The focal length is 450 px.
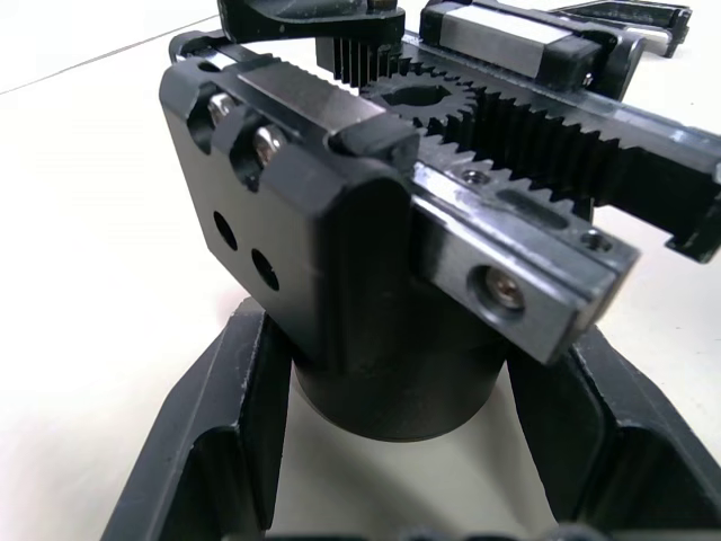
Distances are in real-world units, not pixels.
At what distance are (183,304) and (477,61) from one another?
3.49 inches

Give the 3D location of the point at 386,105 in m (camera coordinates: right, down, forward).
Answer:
(0.004, -0.022, 0.062)

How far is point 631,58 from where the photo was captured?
0.210 feet

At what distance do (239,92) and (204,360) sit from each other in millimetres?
39

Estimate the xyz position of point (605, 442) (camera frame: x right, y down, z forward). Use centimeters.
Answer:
(3.3, 2.4, 6.0)

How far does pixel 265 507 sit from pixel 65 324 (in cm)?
7.7

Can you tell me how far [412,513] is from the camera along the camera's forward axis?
8.3cm

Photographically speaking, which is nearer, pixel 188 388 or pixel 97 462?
pixel 188 388

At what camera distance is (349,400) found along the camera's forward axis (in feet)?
0.26

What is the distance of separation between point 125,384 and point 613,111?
0.10 metres

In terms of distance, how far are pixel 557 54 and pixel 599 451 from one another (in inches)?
2.14

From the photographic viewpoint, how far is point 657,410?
0.06 m

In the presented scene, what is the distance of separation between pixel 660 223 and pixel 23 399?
12.3 centimetres

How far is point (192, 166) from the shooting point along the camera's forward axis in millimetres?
66

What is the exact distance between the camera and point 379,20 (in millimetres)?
76

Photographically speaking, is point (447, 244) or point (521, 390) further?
point (521, 390)

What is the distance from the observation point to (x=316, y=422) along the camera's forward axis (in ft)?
0.31

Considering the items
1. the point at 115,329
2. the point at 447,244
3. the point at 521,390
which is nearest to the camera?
the point at 447,244

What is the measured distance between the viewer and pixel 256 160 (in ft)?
0.20

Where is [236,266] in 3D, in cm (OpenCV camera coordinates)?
(-1.9, 0.0, 6.9)

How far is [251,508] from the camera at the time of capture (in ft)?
0.21

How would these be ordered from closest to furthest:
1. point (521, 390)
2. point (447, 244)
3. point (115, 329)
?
1. point (447, 244)
2. point (521, 390)
3. point (115, 329)
